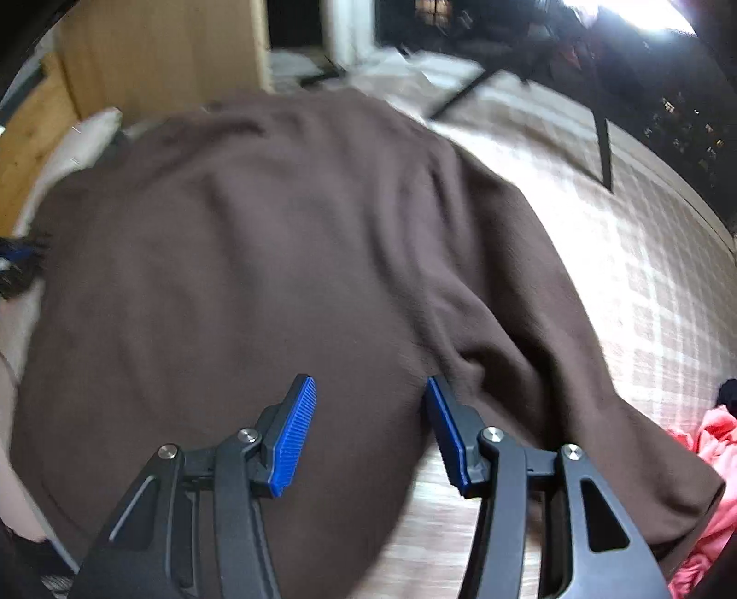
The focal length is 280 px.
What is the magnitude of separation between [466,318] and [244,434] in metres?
0.106

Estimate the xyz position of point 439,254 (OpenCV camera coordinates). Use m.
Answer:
(0.036, -0.027, 0.146)

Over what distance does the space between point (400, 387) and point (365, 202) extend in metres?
0.101

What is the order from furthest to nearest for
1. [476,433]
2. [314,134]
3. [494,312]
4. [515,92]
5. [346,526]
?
[515,92] → [314,134] → [494,312] → [346,526] → [476,433]

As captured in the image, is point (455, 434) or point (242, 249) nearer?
point (455, 434)

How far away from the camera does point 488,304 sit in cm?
13.8

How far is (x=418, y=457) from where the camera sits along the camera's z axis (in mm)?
118

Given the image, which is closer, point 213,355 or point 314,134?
point 213,355

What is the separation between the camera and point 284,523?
101mm

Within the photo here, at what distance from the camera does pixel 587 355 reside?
121mm

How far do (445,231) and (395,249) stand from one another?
3.3 centimetres

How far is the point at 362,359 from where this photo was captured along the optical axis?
12.5 centimetres

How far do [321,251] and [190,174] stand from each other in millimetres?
135

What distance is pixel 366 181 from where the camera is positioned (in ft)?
0.524

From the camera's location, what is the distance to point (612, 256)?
19.8 cm

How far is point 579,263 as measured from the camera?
194 millimetres

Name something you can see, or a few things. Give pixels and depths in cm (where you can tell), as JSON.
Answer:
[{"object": "sleeve", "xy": [576, 378], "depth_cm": 11.3}, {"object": "pink garment", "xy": [710, 443]}, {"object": "checked bed cover", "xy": [645, 286]}]

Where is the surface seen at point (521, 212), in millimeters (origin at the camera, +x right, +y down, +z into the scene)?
(89, -56, 146)
